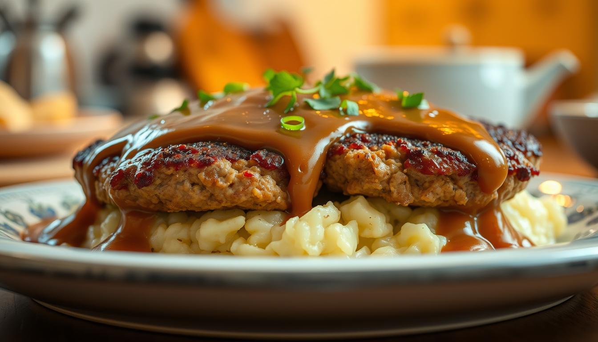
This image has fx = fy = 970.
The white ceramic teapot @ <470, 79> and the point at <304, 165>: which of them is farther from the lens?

the white ceramic teapot @ <470, 79>

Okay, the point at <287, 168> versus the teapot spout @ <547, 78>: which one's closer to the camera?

the point at <287, 168>

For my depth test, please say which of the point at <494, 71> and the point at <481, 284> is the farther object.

the point at <494, 71>

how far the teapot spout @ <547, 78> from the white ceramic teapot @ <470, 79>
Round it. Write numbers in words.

four inches

